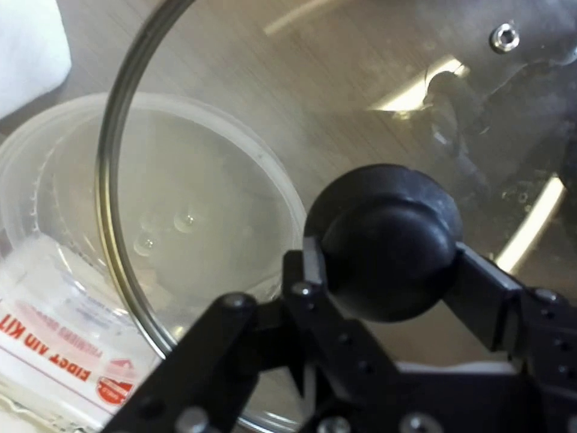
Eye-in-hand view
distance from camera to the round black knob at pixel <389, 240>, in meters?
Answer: 0.147
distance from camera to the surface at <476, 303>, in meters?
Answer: 0.138
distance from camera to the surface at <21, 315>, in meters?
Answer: 0.396
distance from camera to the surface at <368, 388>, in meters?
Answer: 0.083
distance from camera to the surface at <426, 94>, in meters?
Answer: 0.326
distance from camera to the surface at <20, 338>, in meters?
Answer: 0.393
